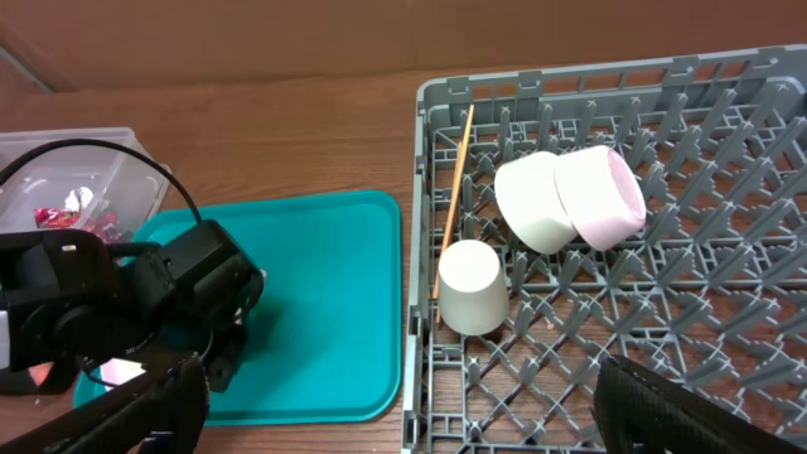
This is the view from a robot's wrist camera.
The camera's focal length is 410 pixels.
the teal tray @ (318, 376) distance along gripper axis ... 28.7 cm
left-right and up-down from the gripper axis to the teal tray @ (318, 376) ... left: 9.7 cm, down: 28.6 cm
